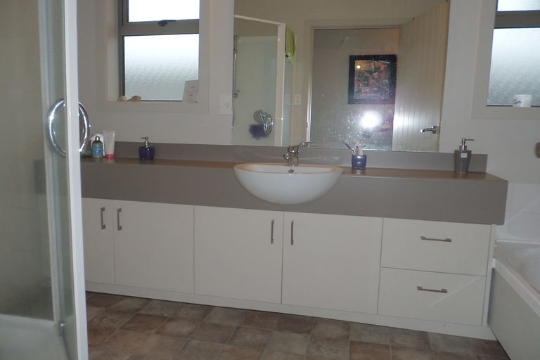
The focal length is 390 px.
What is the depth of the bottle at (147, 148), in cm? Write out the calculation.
Endpoints: (146, 136), (146, 160)
Physical span ≈ 15.7 cm
Span in pixels = 160 − 136 = 24 px
Depth = focal length × physical span ÷ span in pixels = 390 × 15.7 ÷ 24 = 255.1 cm
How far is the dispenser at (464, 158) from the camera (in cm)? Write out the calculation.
Endpoints: (465, 138), (458, 174)
Physical span ≈ 19.7 cm
Span in pixels = √((465 − 458)² + (174 − 138)²) = 37 px
Depth = focal length × physical span ÷ span in pixels = 390 × 19.7 ÷ 37 = 207.6 cm
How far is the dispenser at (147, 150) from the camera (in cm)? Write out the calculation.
Endpoints: (146, 136), (146, 160)
Physical span ≈ 15.6 cm
Span in pixels = 160 − 136 = 24 px
Depth = focal length × physical span ÷ span in pixels = 390 × 15.6 ÷ 24 = 253.5 cm
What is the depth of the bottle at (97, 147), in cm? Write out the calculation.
Endpoints: (97, 133), (97, 158)
Physical span ≈ 16.5 cm
Span in pixels = 158 − 133 = 25 px
Depth = focal length × physical span ÷ span in pixels = 390 × 16.5 ÷ 25 = 257.4 cm
